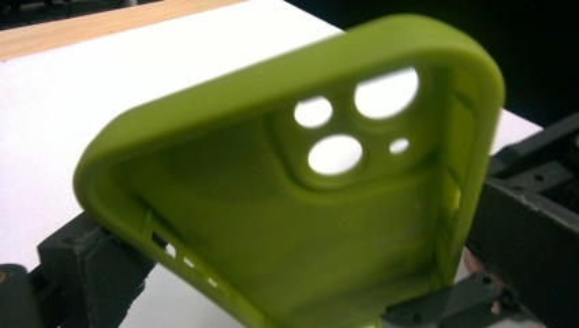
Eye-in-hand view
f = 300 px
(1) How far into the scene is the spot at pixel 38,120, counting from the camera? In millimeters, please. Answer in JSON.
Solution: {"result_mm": 235}
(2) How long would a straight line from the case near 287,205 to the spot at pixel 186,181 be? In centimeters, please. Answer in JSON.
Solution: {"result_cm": 2.6}
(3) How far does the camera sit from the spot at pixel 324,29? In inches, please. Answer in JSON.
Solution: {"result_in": 17.9}
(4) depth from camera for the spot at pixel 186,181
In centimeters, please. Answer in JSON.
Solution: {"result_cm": 6.8}
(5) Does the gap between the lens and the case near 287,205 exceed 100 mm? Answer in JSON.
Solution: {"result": false}
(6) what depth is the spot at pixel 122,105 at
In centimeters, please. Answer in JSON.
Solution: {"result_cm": 26.3}
